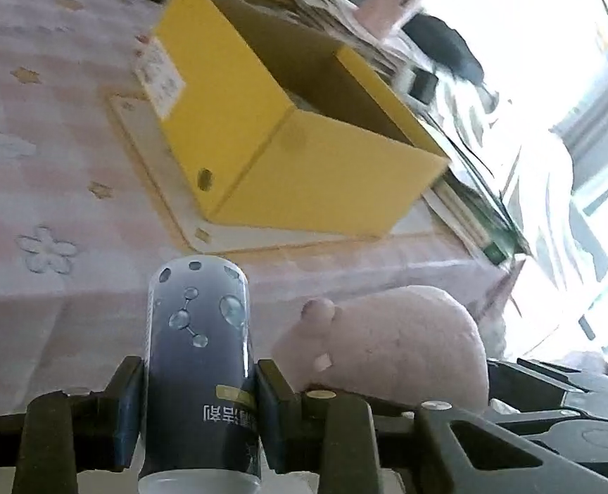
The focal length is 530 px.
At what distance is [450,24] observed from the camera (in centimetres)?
179.9

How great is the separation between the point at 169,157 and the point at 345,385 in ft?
1.007

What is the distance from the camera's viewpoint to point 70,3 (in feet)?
1.759

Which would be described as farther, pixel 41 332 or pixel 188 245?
pixel 188 245

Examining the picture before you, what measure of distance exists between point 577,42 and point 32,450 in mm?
3140

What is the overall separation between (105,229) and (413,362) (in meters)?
0.231

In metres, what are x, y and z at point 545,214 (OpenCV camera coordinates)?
(1.329, -0.172, 2.653)

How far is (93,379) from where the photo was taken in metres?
0.392

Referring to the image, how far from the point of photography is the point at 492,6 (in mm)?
1853

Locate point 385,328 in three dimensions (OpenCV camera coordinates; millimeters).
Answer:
(33, 31, 203)

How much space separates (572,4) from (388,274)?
2367 millimetres

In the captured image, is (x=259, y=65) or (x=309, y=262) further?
(x=309, y=262)

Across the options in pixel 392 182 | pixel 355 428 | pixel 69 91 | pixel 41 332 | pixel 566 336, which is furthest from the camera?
pixel 566 336

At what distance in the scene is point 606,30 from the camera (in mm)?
2593

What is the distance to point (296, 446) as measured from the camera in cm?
9.9

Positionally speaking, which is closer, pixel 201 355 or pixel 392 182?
pixel 201 355

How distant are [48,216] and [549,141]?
9.970 feet

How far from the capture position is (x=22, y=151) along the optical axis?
334 millimetres

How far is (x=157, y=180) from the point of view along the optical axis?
1.343 feet

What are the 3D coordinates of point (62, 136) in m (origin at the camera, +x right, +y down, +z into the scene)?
(-0.185, -0.087, 0.372)

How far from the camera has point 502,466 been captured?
8.3 cm

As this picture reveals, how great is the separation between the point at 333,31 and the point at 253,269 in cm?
66.5

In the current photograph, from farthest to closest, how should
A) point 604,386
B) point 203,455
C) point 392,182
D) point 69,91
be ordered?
point 392,182, point 69,91, point 604,386, point 203,455
